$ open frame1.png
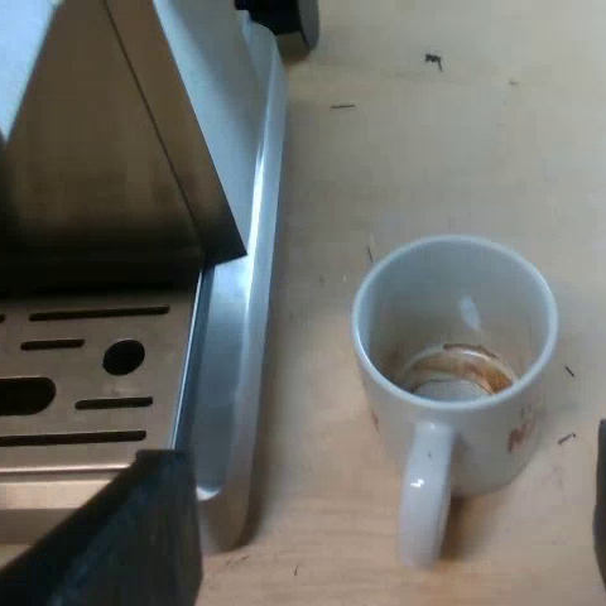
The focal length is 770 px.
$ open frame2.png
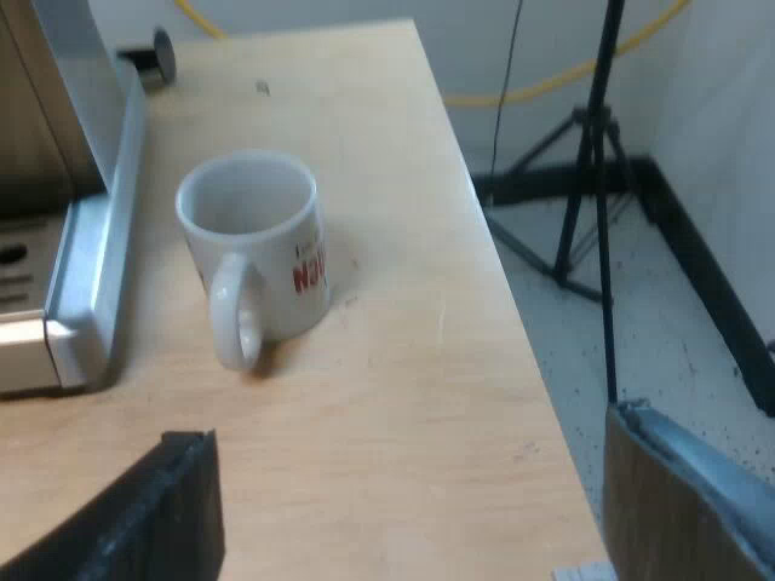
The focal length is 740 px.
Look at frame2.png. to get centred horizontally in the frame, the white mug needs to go right.
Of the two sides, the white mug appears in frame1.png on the right.
